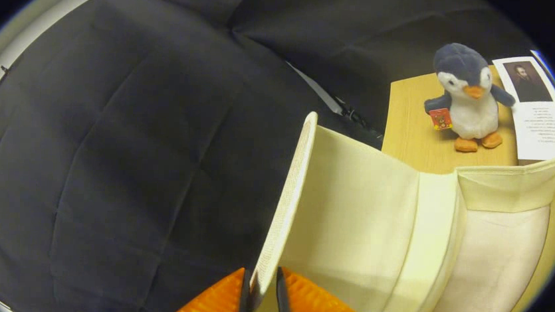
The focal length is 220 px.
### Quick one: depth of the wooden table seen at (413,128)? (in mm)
Around 493mm.

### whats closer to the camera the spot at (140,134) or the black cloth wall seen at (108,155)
The closer one is the black cloth wall seen at (108,155).

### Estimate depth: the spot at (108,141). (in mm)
The spot at (108,141) sits about 481mm away.

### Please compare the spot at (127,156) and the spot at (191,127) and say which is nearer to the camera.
It's the spot at (127,156).

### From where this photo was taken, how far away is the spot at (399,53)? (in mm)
It's about 552mm away.

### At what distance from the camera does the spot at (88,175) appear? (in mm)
I'd say 430mm.

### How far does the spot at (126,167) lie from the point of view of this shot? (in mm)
511mm from the camera.

